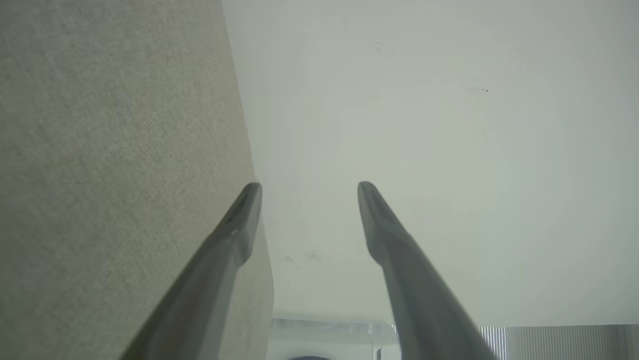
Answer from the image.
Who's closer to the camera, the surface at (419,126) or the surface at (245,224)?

surface at (245,224)

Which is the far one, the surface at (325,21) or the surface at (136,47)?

surface at (325,21)

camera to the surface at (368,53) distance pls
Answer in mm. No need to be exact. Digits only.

518

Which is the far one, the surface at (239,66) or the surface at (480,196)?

surface at (480,196)

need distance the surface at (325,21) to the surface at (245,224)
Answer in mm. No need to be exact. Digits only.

518

